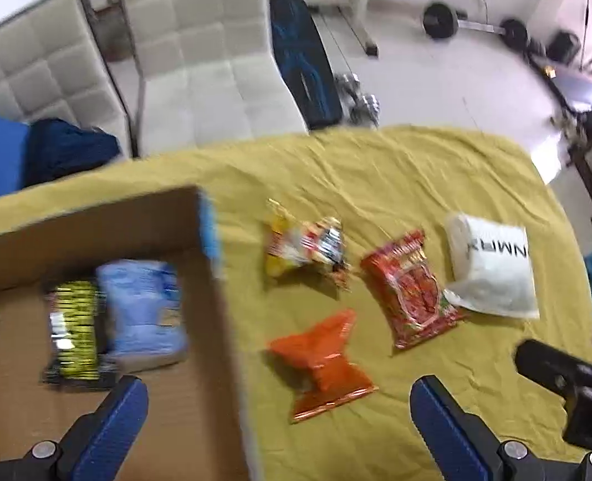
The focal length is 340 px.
The point at (346,78) vs the point at (401,279): how much deeper into the scene is the first? Answer: ~105.6 centimetres.
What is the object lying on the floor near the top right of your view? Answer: It's a barbell with dark weights on its ends.
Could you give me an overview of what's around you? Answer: I'm looking down at a table with a yellow cloth, where several colorful packets lie beside an open cardboard box that has more packets inside. Behind the table there are white padded seats and some exercise weights on a pale floor.
What distance separates the point at (286,398) from the camera? Answer: ~28.4 centimetres.
Depth to the black-and-yellow packet at (73,331), please. Answer: ~26.4 centimetres.
Would you say the pale blue pouch at (145,315) or the white pouch at (494,265) is farther from the camera? Answer: The white pouch.
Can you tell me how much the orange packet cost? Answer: I can't tell what the orange packet cost just by looking at it.
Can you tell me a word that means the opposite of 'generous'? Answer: 'Stingy' is a word that means the opposite of 'generous'.
